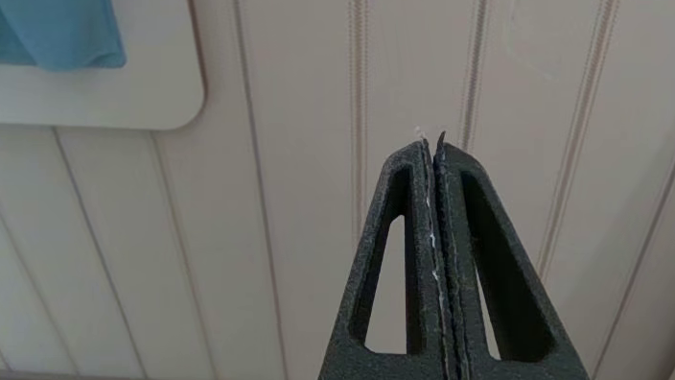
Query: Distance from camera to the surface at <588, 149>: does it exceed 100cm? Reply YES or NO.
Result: NO
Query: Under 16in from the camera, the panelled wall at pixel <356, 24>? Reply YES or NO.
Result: NO
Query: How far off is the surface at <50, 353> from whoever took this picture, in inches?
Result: 42.4in
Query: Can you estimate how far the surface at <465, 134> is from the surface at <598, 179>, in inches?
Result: 7.1in
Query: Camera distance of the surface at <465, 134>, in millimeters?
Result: 718mm
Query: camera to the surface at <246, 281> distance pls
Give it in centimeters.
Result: 91.6cm
